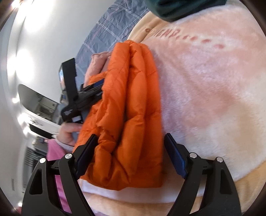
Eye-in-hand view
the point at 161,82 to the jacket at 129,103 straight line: 72 mm
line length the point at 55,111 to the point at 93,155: 4375 mm
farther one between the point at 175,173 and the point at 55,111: The point at 55,111
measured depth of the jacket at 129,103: 109 mm
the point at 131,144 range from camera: 90 mm
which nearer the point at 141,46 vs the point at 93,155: The point at 93,155
